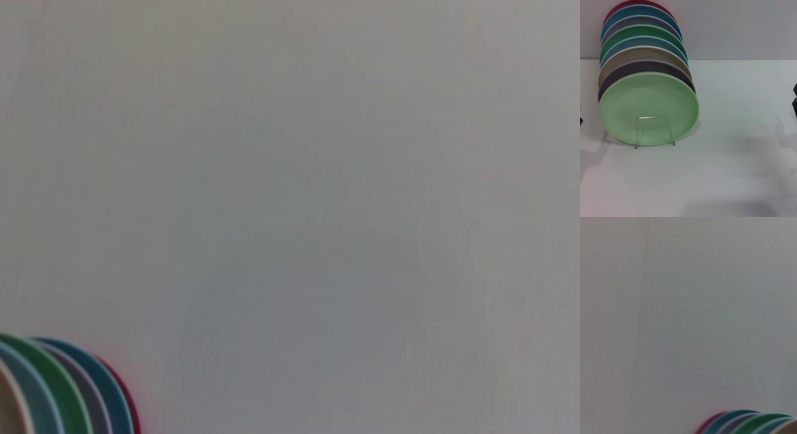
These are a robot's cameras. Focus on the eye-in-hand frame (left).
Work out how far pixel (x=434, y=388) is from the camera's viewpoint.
434 mm or so.

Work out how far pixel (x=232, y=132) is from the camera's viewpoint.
523 mm or so.

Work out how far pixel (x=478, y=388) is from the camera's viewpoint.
430 mm or so.

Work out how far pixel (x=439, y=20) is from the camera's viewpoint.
498 mm or so.

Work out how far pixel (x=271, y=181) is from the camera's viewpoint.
512 mm or so.

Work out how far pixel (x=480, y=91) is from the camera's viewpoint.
479 mm or so.

